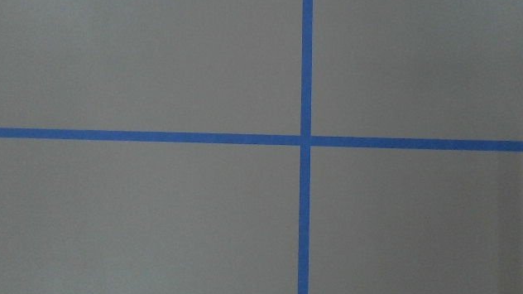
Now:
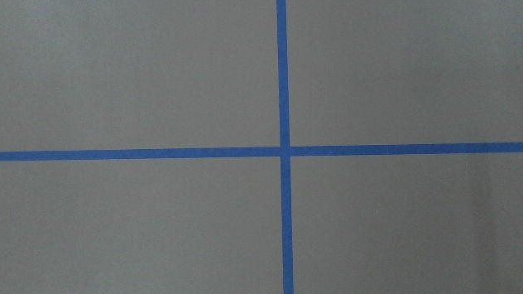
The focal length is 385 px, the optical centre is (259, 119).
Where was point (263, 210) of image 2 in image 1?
[280, 201]
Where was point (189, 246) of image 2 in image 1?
[202, 235]
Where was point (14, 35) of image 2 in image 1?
[20, 5]
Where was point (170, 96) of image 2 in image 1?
[185, 78]
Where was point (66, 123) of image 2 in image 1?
[75, 102]
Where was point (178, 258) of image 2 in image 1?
[189, 247]
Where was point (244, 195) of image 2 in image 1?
[261, 184]
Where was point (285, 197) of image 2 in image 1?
[303, 188]
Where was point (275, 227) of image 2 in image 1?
[291, 219]
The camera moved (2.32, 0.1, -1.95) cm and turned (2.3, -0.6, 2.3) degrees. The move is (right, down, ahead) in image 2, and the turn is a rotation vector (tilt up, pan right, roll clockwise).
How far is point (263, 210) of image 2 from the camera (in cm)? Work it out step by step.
Same point in image 1: (280, 201)
Lens distortion: small
Without the rotation = (280, 201) rotated by (-2.3, 0.6, -2.3) degrees = (288, 216)
Parallax in x = 288 - 263 = 25 px
Pixels from centre = 288 - 259 = 29 px
Depth = (focal length · move right - pixels from centre · move ahead) / parallax = (385 · 2.32 - 29 · (-1.95)) / 25 = (893.2 - (-56.55)) / 25 = 949.75 / 25 = 38.0 cm
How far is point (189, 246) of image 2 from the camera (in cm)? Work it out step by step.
Same point in image 1: (202, 235)
Lens distortion: small
Without the rotation = (202, 235) rotated by (-2.3, 0.6, -2.3) degrees = (210, 254)
Parallax in x = 210 - 189 = 21 px
Pixels from centre = 210 - 259 = -49 px
Depth = (focal length · move right - pixels from centre · move ahead) / parallax = (385 · 2.32 - (-49) · (-1.95)) / 21 = (893.2 - 95.55) / 21 = 797.65 / 21 = 38.0 cm
